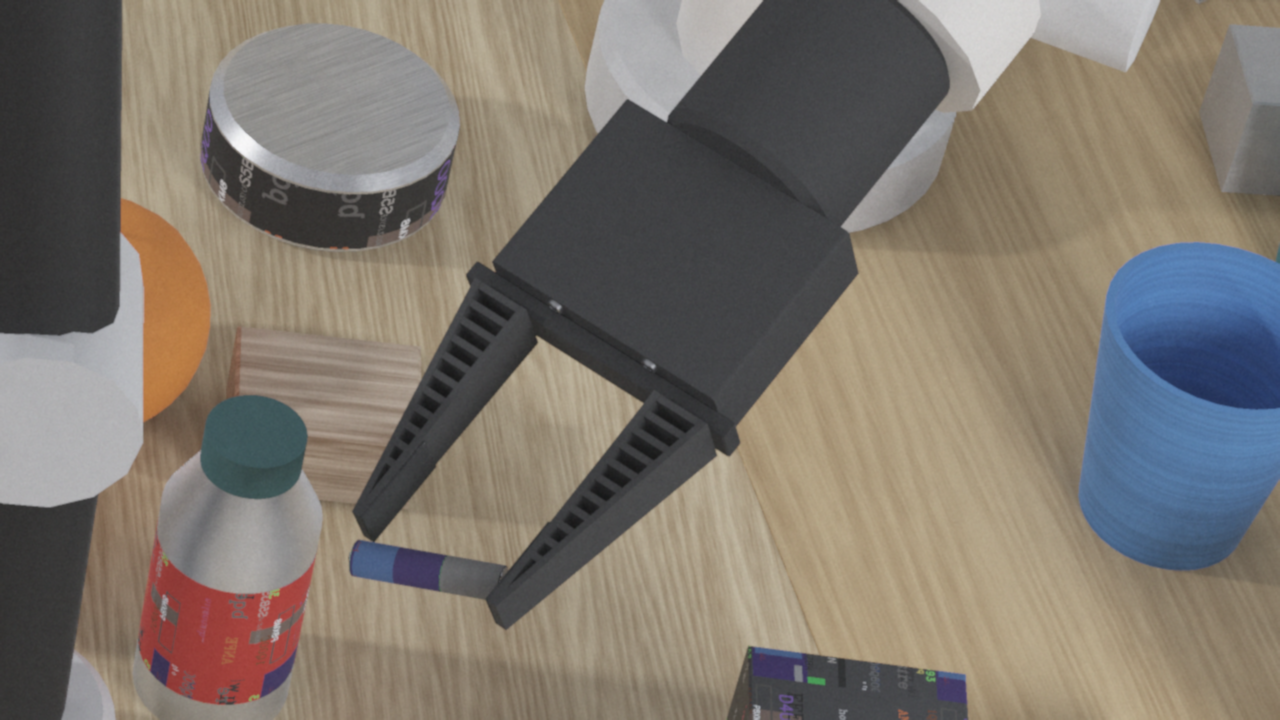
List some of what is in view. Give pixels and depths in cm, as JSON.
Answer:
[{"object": "can", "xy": [329, 137], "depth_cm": 163.5}, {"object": "bottle", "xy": [230, 569], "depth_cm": 143.0}]

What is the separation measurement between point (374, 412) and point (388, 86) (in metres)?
0.154

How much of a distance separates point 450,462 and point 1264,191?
34.5 centimetres

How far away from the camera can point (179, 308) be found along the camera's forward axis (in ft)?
5.015

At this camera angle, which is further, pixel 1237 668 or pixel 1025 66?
pixel 1025 66

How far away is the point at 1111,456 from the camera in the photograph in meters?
1.586

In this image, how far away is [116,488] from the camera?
60.96 inches

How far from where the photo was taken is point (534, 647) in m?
1.532

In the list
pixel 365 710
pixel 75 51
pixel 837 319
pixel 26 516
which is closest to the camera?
pixel 75 51

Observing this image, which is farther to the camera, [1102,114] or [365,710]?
[1102,114]

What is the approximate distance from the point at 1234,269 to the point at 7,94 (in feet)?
1.670

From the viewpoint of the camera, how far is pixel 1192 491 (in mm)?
1575

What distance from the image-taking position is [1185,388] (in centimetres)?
163.1

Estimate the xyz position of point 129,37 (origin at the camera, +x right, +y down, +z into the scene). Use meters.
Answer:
(-0.178, -0.112, 1.707)

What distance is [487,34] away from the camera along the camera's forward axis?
5.721 feet

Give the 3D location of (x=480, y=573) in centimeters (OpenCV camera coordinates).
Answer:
(-4.4, 5.9, 135.7)

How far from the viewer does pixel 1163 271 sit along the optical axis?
5.246 feet

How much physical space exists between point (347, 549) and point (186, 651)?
4.07 inches
